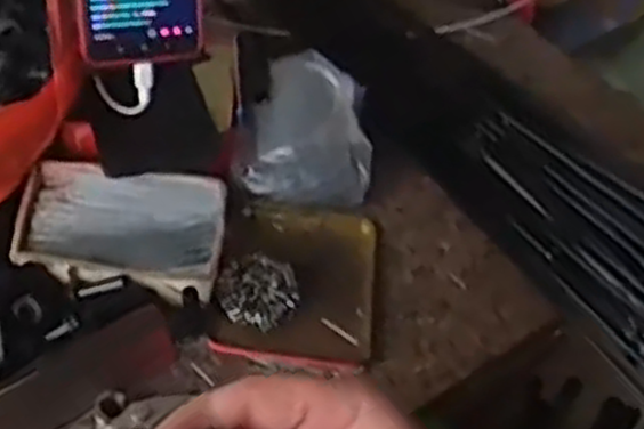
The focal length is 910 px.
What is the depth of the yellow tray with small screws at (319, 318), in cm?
58.6
